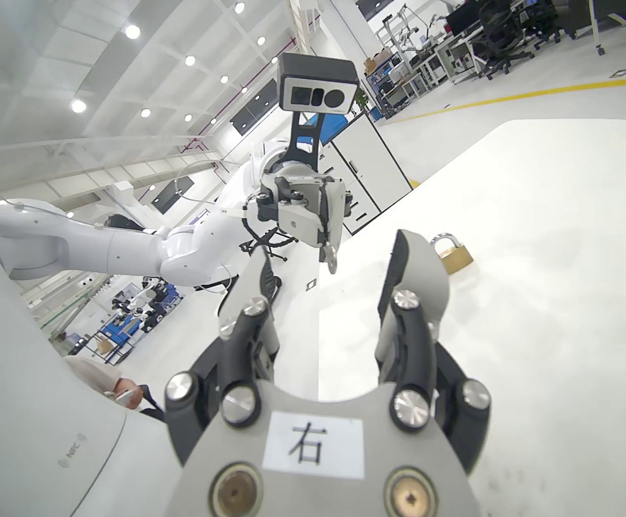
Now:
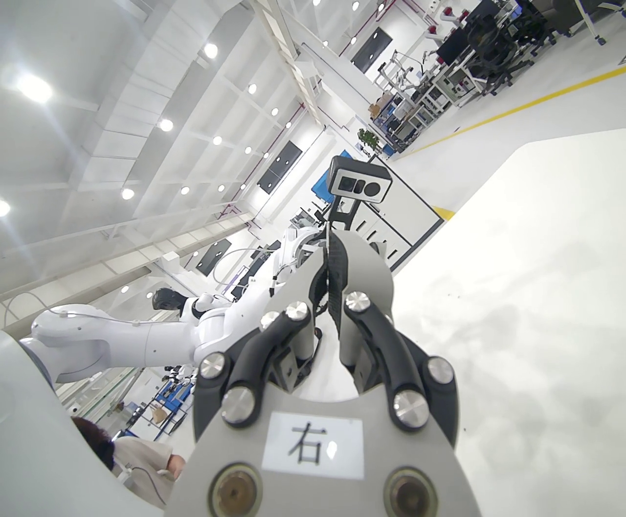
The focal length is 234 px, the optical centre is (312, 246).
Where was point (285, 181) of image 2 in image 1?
[262, 125]
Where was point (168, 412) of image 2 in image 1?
[114, 345]
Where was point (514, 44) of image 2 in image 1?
[521, 32]
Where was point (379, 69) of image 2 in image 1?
[384, 21]
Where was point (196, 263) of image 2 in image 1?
[152, 198]
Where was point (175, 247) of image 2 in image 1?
[130, 177]
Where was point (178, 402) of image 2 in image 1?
[126, 335]
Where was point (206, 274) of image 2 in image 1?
[163, 212]
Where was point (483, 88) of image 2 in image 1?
[481, 69]
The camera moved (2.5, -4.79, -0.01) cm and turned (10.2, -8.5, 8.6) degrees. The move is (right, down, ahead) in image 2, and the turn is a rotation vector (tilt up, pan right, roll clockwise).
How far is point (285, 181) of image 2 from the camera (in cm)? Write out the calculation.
Same point in image 1: (262, 125)
Lens distortion: small
Corrected for the turn = (262, 125) rotated by (-10.2, 8.5, -8.6) degrees = (287, 181)
Shift in x = 287 - 285 = 2 px, too small to triangulate
Depth ≈ 582.6 cm
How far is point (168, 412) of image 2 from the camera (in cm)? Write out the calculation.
Same point in image 1: (114, 345)
Lens distortion: too large to triangulate
Depth ≈ 437.5 cm
